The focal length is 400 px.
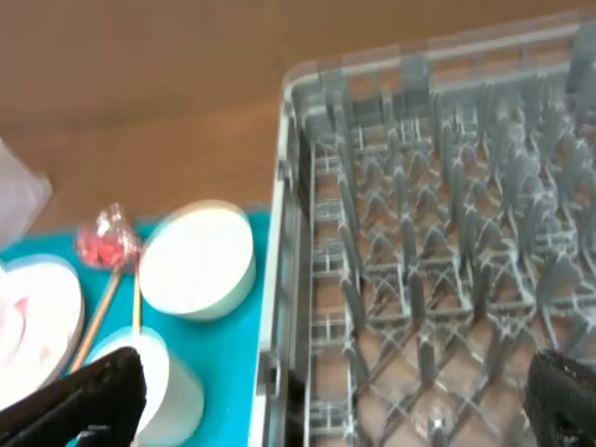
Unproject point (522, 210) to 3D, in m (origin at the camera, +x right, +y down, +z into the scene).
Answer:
(0.228, -0.013, 0.389)

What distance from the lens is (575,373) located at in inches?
2.91

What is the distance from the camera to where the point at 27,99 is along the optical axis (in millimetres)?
698

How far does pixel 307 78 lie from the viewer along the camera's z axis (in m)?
0.465

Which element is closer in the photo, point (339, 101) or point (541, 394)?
point (541, 394)

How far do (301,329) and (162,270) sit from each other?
0.539ft

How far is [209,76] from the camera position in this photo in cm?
63.3

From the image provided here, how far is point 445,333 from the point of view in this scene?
1.107ft

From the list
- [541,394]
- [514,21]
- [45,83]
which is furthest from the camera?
[45,83]

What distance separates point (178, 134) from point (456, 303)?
1.577 ft

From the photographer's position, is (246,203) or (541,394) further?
(246,203)

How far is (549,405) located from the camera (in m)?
0.081

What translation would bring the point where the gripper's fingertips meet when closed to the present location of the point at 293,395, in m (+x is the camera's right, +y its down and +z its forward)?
(-0.011, 0.102, 0.226)

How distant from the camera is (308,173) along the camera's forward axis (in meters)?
0.482

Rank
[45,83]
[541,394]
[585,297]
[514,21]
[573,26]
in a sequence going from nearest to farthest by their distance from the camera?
1. [541,394]
2. [585,297]
3. [573,26]
4. [514,21]
5. [45,83]

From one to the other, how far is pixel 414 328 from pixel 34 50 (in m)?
0.659

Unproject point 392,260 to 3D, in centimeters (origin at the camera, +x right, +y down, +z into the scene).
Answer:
(9.7, 3.7, 40.3)

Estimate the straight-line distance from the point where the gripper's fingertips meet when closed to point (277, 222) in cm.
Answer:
25.7

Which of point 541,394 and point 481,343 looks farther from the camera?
point 481,343

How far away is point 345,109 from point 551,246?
0.274 meters

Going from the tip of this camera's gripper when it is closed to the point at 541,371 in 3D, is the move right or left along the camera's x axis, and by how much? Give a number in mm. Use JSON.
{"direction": "right", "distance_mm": 45}

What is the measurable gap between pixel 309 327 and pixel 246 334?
0.070 metres

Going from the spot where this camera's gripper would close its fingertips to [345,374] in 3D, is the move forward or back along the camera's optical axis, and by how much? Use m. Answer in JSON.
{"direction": "forward", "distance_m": 0.255}

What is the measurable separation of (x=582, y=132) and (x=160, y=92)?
599mm

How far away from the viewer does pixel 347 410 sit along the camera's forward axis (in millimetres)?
329

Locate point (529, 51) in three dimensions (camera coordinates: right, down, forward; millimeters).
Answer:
(259, -193, 425)

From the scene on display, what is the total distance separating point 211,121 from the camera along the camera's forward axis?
0.640 m
